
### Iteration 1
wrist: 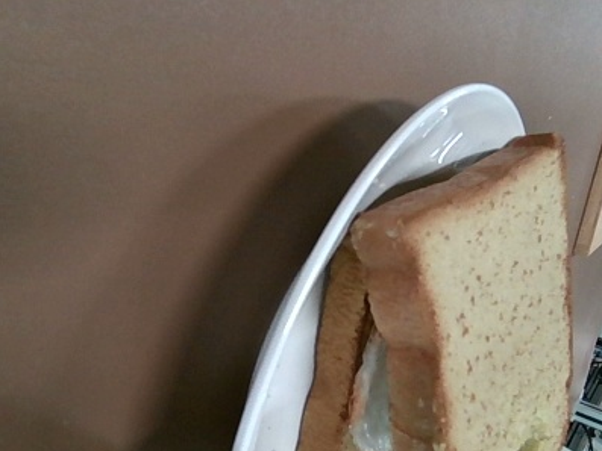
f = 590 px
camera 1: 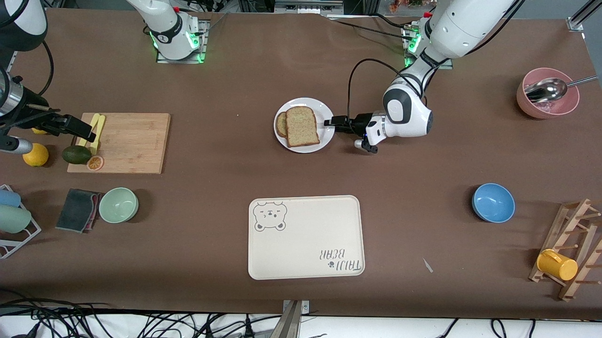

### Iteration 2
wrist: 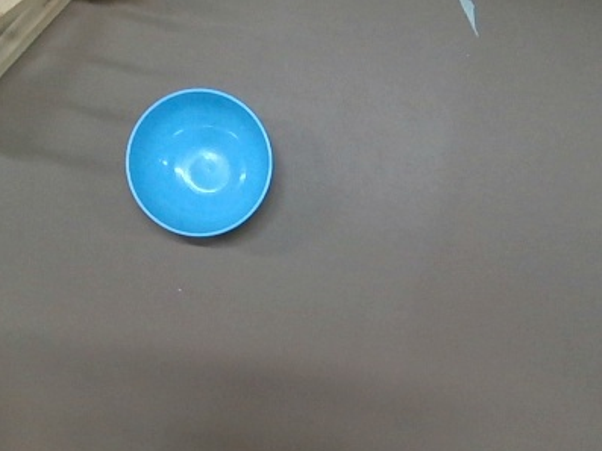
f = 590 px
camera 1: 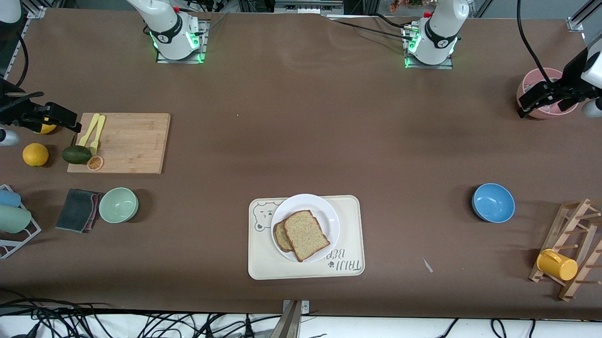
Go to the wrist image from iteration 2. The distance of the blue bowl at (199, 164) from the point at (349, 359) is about 0.244 m.
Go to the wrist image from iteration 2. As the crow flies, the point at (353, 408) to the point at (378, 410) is 0.025 m.
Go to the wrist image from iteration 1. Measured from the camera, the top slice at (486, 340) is 0.185 m away.
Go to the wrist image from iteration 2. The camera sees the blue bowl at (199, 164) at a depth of 0.577 m.
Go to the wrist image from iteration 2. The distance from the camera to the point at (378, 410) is 0.583 m.
